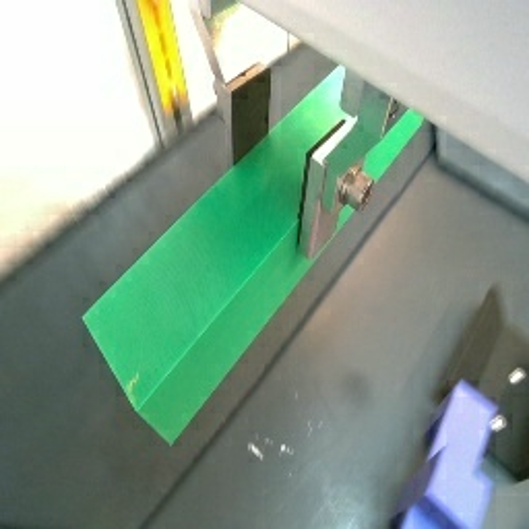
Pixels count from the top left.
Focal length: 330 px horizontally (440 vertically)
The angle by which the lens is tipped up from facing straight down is 37°.
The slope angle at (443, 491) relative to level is 2°.
